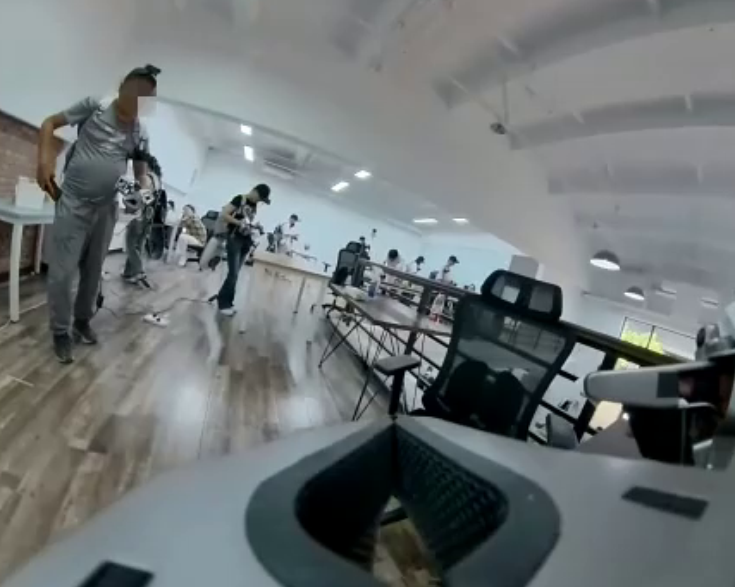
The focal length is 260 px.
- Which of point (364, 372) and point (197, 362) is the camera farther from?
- Point (364, 372).
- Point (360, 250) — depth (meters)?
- 3.77m.
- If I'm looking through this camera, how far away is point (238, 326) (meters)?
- 2.56m.
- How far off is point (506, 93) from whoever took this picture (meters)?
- 2.58m.
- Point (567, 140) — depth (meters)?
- 2.86m.
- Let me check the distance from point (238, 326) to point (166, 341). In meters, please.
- 0.84m.
